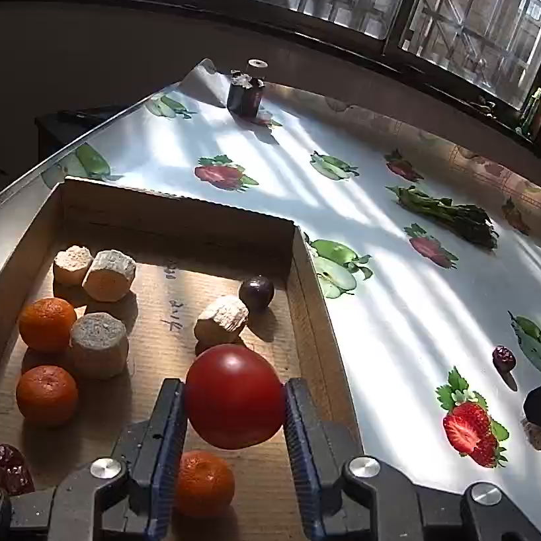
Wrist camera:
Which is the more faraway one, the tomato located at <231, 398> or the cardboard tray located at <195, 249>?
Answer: The cardboard tray
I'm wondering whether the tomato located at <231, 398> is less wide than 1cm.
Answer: Nope
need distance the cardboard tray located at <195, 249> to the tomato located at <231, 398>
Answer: 23.9cm
